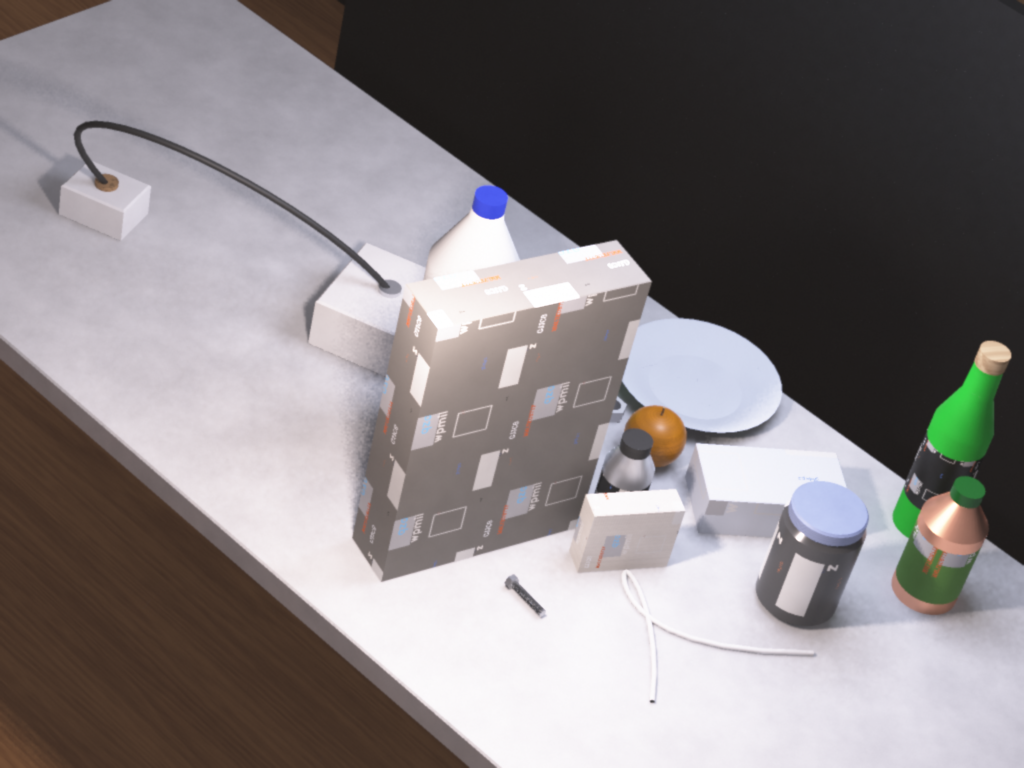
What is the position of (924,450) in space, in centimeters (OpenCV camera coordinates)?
(40.2, 6.5, 225.5)

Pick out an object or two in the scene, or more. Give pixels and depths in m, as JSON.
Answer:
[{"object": "bolt", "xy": [524, 594], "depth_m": 2.134}]

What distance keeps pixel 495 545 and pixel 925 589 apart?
415mm

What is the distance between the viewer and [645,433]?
7.152 feet

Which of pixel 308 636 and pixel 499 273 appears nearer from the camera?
pixel 499 273

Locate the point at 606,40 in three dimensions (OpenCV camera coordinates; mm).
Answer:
(116, -421, 2830)

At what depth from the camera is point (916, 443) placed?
2.746 meters

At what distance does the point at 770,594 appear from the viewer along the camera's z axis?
7.130ft

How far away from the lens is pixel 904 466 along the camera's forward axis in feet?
9.100

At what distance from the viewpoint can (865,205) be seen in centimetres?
265.7

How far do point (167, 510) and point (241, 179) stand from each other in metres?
0.831

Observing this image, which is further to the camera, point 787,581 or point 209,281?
point 209,281

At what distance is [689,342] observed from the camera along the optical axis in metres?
2.457

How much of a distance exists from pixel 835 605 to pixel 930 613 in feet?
0.365

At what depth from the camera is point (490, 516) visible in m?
2.140

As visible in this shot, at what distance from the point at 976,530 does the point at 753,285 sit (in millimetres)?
716

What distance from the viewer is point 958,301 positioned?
8.597ft

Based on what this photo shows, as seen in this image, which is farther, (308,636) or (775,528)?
(308,636)
